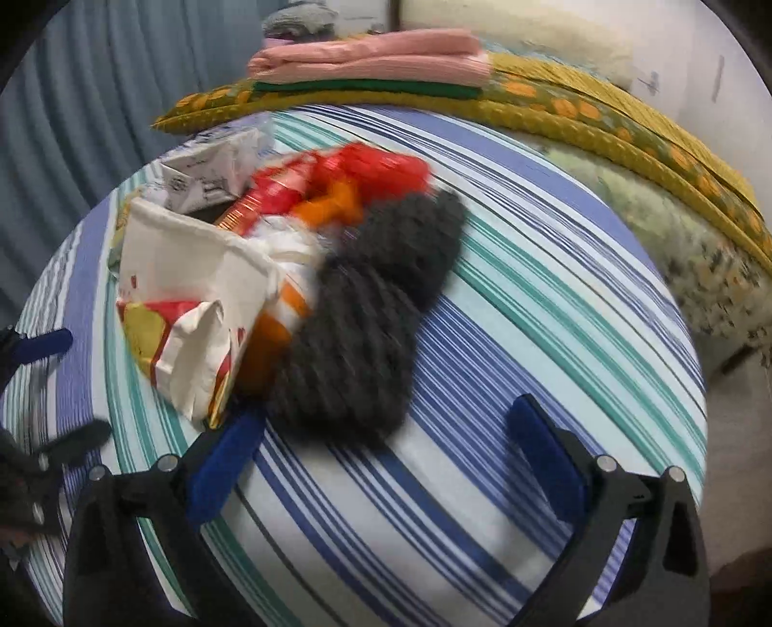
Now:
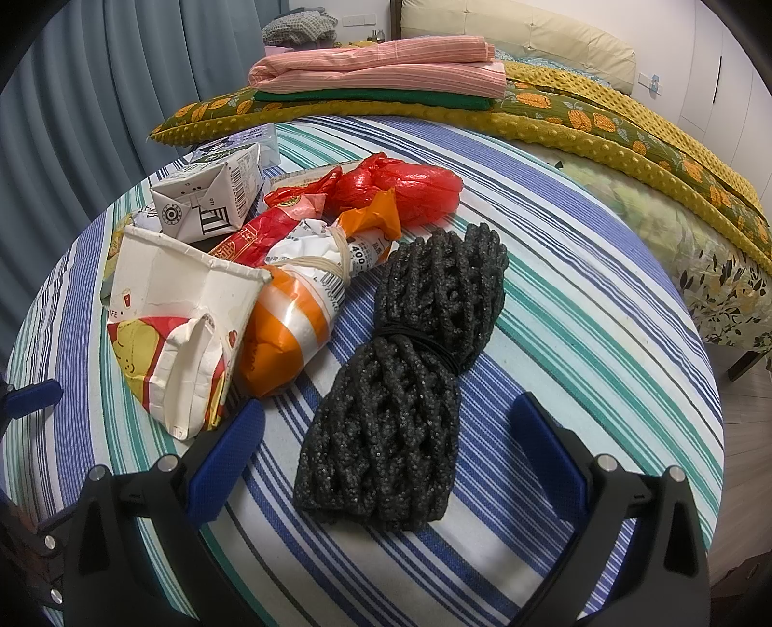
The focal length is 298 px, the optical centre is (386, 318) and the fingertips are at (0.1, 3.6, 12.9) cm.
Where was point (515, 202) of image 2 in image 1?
[501, 184]
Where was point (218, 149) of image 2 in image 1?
[218, 134]
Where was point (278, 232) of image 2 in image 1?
[271, 200]
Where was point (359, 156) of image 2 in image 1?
[348, 140]
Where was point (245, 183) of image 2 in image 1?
[243, 159]
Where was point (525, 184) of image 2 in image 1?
[511, 168]
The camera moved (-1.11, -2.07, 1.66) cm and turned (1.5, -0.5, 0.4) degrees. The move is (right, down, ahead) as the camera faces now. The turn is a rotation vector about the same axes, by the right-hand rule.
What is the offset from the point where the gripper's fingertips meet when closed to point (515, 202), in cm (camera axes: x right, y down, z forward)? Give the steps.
Same point in image 1: (501, 184)
Lens distortion: too large to triangulate
Depth ≈ 19.8 cm
Right of the camera ≈ 9.8 cm
Down from the camera ≈ -8.9 cm
From the fingertips = (right, down, depth) − fingertips = (9.8, -8.9, 19.8) − (0.1, 3.6, 12.9) = (9.7, -12.5, 6.9) cm
Is that point where the fingertips would close? no
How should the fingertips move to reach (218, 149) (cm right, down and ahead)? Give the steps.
Same point in image 1: (218, 134)
Lens distortion: too large to triangulate
Depth ≈ 21.4 cm
Right of the camera ≈ -15.9 cm
Down from the camera ≈ -16.1 cm
From the fingertips = (right, down, depth) − fingertips = (-15.9, -16.1, 21.4) − (0.1, 3.6, 12.9) = (-16.0, -19.7, 8.5) cm
Is that point where the fingertips would close? no
